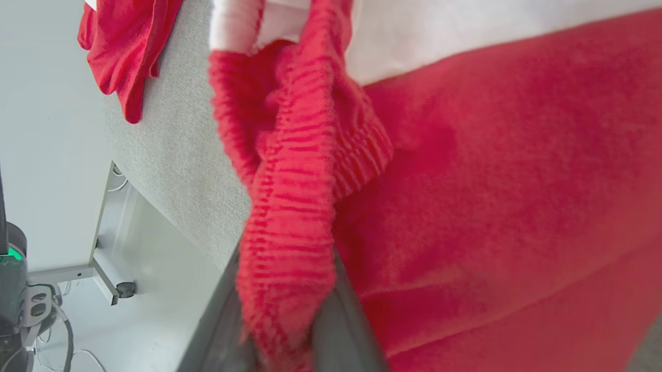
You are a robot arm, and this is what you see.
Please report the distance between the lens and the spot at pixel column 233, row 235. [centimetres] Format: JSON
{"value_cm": 25.3}
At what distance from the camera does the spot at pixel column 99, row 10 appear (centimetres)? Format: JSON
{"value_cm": 25.6}
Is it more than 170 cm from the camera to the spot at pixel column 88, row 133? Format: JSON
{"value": false}
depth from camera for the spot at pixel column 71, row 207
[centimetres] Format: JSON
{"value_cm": 83.3}
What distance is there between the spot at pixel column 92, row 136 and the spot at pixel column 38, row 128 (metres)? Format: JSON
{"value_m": 0.123}
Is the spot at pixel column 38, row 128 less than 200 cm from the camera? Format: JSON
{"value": true}
